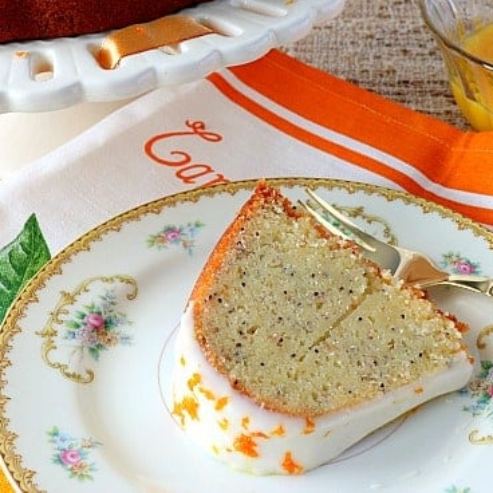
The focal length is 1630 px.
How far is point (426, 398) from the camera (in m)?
0.54
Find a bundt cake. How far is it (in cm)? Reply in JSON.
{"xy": [303, 343], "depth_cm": 54.0}
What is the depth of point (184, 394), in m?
0.53
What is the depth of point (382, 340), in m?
0.55
